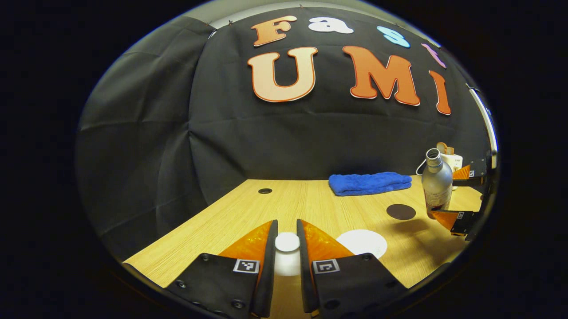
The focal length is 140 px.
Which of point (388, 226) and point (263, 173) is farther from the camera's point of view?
point (263, 173)

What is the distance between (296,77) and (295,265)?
66.3cm

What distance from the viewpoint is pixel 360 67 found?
406 millimetres

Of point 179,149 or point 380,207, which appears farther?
point 179,149

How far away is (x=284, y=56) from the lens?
0.481 m

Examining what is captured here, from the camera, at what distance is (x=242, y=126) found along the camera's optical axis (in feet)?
2.030

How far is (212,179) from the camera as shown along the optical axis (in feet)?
2.173

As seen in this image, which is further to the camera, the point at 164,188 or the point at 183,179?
the point at 183,179

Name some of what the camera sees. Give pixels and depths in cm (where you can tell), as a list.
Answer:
- teacup lid [287,243]: 10.0 cm
- open teacup [288,260]: 8.2 cm
- blue towel [370,182]: 46.7 cm
- silver water bottle [437,184]
- table [310,203]: 43.1 cm
- dark round coaster [400,211]

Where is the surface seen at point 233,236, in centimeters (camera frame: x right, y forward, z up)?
(-11.1, 25.9, -18.4)

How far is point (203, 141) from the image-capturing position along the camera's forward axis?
1.989ft

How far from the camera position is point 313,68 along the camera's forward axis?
18.58 inches

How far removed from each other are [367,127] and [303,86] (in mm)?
334

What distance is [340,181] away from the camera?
0.525 m

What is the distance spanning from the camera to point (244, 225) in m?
0.308

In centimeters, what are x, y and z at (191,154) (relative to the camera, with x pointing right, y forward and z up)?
(-45.9, 59.3, 4.6)

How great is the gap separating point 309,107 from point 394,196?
0.507 metres

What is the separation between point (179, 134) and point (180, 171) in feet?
0.631
